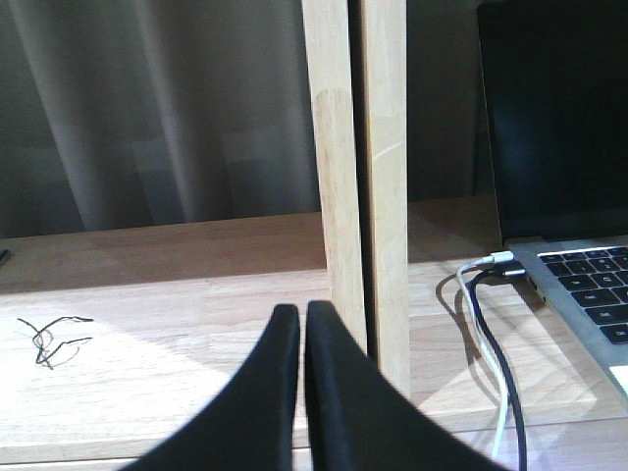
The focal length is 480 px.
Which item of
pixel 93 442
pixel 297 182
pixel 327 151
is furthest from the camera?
pixel 297 182

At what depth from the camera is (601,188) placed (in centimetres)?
44.0

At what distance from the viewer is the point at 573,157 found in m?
0.441

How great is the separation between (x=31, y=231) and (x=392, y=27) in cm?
65.2

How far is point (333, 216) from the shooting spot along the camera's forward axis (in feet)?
0.775

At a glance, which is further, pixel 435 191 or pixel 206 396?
pixel 435 191

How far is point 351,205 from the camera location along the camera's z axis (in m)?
0.236

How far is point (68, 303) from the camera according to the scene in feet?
1.452

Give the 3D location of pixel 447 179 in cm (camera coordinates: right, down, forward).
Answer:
(18.4, -4.5, 62.2)

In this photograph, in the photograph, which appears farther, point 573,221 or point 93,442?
point 573,221

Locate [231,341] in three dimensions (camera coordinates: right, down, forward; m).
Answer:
(-0.055, 0.097, 0.368)

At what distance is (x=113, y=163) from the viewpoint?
631 millimetres

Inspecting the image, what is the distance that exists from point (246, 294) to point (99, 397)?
138 mm

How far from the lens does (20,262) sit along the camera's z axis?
528mm

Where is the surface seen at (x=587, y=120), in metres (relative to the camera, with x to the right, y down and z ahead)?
(0.254, -0.085, 0.440)

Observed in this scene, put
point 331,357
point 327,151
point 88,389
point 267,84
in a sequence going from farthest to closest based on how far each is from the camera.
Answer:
point 267,84 → point 88,389 → point 327,151 → point 331,357

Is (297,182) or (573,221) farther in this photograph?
(297,182)

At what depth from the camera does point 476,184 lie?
62.1cm

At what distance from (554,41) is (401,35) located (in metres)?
0.308

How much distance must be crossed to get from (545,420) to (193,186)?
48.8 cm

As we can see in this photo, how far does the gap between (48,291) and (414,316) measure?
340 mm

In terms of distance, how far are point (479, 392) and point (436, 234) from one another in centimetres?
20.9

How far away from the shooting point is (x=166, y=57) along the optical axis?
0.578 m
